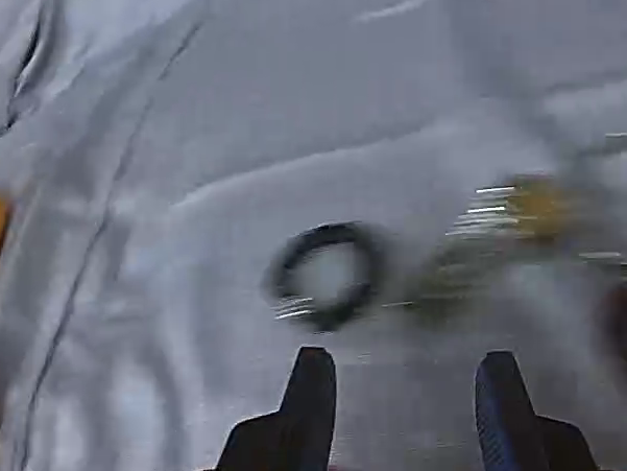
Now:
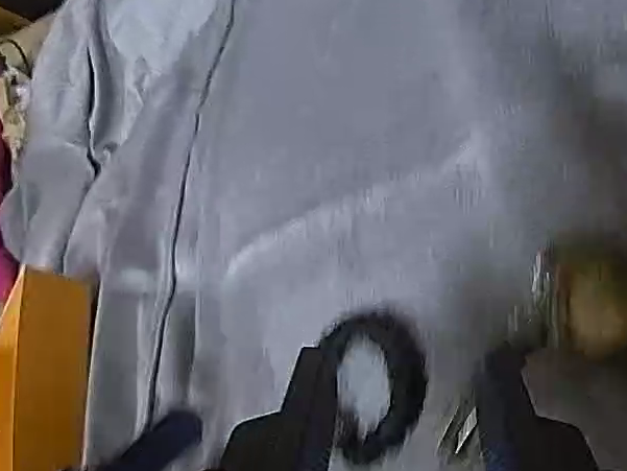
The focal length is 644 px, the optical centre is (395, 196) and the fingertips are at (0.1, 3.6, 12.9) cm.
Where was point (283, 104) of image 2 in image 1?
[261, 87]
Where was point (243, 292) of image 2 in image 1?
[195, 220]
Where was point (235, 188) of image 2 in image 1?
[200, 140]
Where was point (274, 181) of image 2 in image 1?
[245, 138]
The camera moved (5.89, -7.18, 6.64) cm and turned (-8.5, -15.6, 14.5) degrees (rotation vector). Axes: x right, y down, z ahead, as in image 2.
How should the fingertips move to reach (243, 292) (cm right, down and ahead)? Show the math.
Same point in image 1: (195, 220)
Lens distortion: small
With the camera's turn undone = (195, 220) rotated by (8.5, 15.6, -14.5) degrees = (375, 151)
Disparity in y = 151 - 292 = -141 px
Pixels from centre = 151 - 196 = -45 px
Depth = (focal length × move down - pixels from centre × move ahead) / disparity = (644 × (-7.18) - (-45) × 6.64) / (-141) = (-4623.92 - (-298.8)) / (-141) = -4325.12 / (-141) = 30.7 cm
Right of the camera ≈ -7.4 cm
Down from the camera ≈ 4.7 cm
From the fingertips = (right, down, depth) - fingertips = (-7.4, 4.7, 30.7) - (0.1, 3.6, 12.9) = (-7.5, 1.1, 17.8) cm
Between the fingers? no
